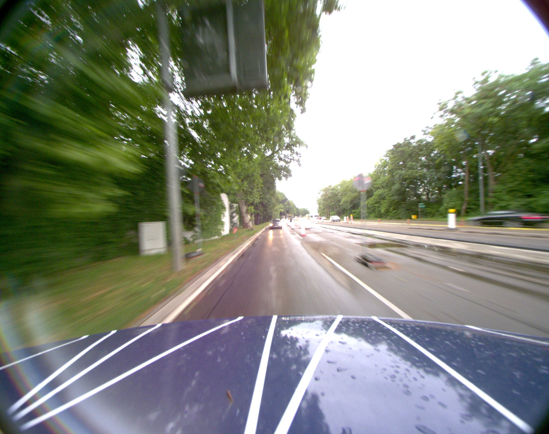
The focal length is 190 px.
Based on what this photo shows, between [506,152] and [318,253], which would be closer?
[318,253]

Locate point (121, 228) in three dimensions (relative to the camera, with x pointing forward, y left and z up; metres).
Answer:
(7.33, 5.88, -0.36)

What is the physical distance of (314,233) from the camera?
58.7ft

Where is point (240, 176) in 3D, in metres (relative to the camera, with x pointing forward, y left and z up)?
(24.09, 4.36, 5.36)

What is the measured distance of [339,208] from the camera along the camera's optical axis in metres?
78.5

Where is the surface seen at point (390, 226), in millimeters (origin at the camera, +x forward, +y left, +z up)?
(22244, -13197, -816)

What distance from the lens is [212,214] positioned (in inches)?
570

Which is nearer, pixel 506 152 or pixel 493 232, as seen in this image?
pixel 493 232

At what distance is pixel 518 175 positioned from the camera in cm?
2036

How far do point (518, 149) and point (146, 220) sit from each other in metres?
34.8

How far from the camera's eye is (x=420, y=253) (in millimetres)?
7972

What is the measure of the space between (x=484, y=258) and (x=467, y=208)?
28491 millimetres

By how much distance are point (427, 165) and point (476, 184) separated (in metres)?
7.01

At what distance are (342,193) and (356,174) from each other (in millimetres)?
8523

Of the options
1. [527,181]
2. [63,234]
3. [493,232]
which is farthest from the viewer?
[527,181]

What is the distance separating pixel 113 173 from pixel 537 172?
3426 cm

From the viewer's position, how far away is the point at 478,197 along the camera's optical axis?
27.1m

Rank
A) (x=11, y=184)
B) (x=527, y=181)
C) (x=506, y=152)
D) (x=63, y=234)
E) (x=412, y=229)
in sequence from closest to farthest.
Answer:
(x=11, y=184)
(x=63, y=234)
(x=412, y=229)
(x=527, y=181)
(x=506, y=152)

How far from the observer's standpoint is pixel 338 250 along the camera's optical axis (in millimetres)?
9332

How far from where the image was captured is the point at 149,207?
8105 mm

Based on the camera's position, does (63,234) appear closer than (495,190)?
Yes

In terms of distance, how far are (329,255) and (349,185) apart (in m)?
58.5

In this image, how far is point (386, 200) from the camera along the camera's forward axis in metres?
44.5
